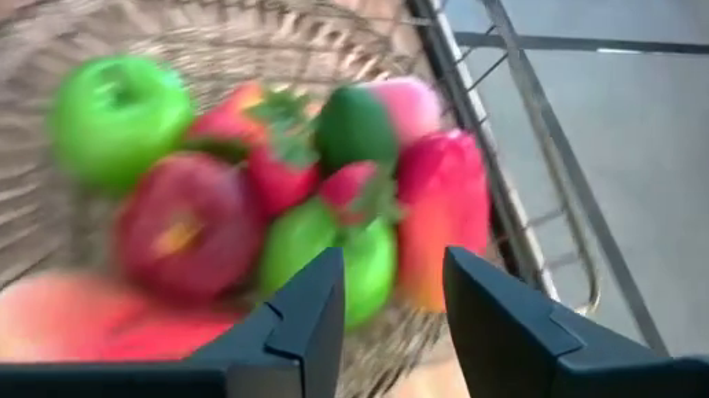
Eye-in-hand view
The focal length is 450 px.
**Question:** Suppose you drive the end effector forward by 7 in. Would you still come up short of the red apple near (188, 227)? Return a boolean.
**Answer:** false

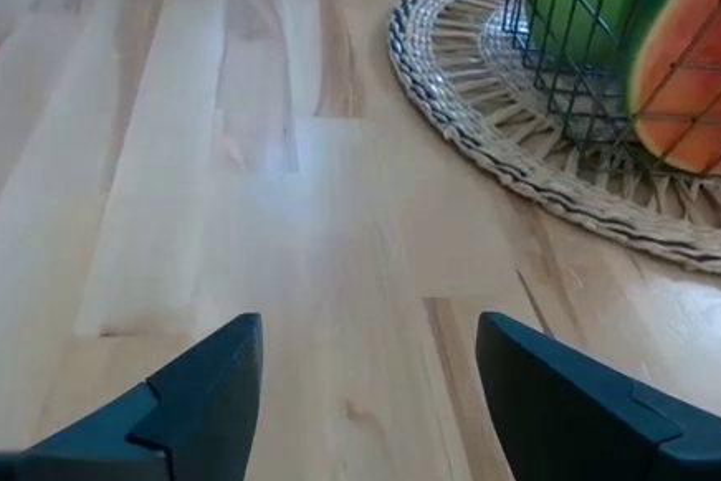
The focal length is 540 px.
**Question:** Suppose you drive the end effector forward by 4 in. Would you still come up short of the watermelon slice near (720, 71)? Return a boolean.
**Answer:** true

